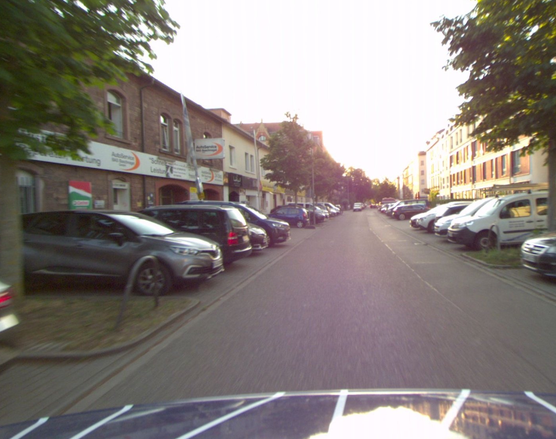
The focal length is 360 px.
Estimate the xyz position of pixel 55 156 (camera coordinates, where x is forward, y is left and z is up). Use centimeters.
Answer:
(652, 345, 102)

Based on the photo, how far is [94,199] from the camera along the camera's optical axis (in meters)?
15.5

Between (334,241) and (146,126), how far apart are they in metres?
10.7

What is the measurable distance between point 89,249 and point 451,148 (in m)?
66.0

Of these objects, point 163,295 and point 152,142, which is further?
point 152,142

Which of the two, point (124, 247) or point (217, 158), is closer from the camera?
point (124, 247)

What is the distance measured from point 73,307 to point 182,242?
2.02 metres

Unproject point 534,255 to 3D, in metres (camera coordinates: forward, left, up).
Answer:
(6.10, -4.90, -0.70)

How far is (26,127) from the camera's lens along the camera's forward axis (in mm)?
5161

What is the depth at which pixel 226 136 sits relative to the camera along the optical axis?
28092 millimetres

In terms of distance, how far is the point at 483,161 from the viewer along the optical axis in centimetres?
4383

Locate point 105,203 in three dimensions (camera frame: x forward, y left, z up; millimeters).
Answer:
(16084, 6686, 676)

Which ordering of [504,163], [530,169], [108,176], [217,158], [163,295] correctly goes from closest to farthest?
1. [163,295]
2. [108,176]
3. [217,158]
4. [530,169]
5. [504,163]

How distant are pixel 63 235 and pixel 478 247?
10581 mm

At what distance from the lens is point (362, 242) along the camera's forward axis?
15.7 metres

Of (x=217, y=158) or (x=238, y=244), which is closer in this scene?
(x=238, y=244)

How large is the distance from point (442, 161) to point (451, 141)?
10.6m

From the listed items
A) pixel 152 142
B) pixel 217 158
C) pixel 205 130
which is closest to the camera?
pixel 152 142

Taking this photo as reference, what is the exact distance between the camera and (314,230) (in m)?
24.4

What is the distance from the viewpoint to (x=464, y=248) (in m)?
10.3

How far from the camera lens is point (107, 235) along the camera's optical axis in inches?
328

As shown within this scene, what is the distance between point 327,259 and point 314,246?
420 centimetres

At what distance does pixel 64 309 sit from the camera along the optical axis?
245 inches
